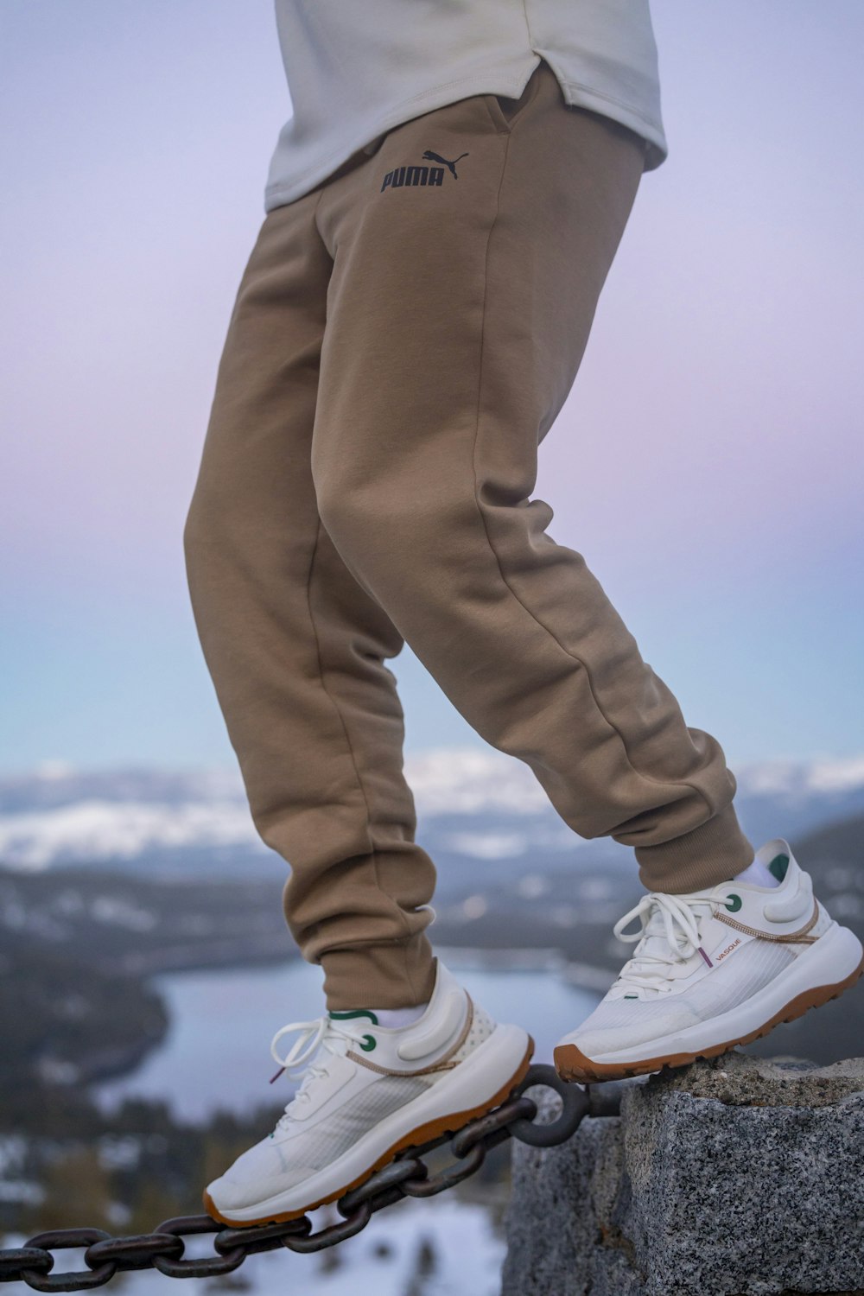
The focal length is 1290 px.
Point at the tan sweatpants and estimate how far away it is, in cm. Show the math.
Pixel: (430, 523)
Edges: (424, 114), (424, 995)
Apparent span = 995 - 114 = 881 px
True span: about 68.6 cm
Distance = focal length * true span / apparent span = 1290 * 68.6 / 881 = 100.4 cm
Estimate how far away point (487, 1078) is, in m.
1.11
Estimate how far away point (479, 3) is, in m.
1.00
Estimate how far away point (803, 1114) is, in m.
0.98
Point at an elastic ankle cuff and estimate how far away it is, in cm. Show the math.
Pixel: (697, 855)
Edges: (638, 878), (746, 837)
Apparent span = sqrt((746 - 638)^2 + (878 - 837)^2) = 116 px
True span: about 9.3 cm
Distance = focal length * true span / apparent span = 1290 * 9.3 / 116 = 103.4 cm
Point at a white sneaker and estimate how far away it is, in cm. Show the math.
Pixel: (370, 1102)
Edges: (206, 1208), (519, 1026)
Apparent span = sqrt((519 - 206)^2 + (1208 - 1026)^2) = 362 px
True span: about 30.4 cm
Distance = focal length * true span / apparent span = 1290 * 30.4 / 362 = 108.3 cm
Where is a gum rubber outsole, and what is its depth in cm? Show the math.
Pixel: (388, 1155)
Edges: (232, 1228), (530, 1064)
Apparent span = sqrt((530 - 232)^2 + (1228 - 1064)^2) = 340 px
True span: about 28.7 cm
Distance = focal length * true span / apparent span = 1290 * 28.7 / 340 = 108.9 cm
